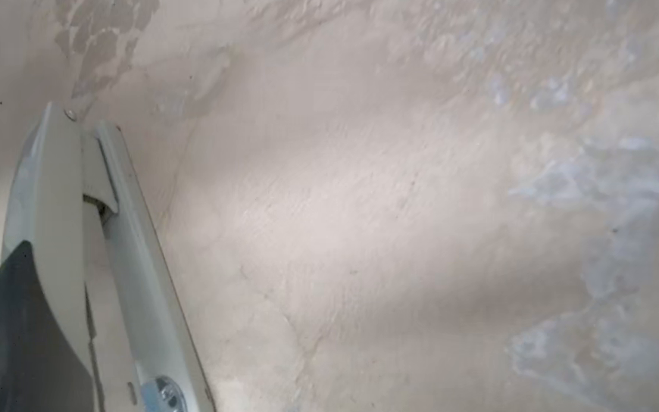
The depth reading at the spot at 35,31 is 30 cm.
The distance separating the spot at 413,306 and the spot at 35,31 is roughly 28 cm.
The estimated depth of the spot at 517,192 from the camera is 14 cm.
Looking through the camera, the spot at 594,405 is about 12 cm away.
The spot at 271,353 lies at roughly 16 cm from the camera.
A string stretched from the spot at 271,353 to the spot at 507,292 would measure 7 cm.
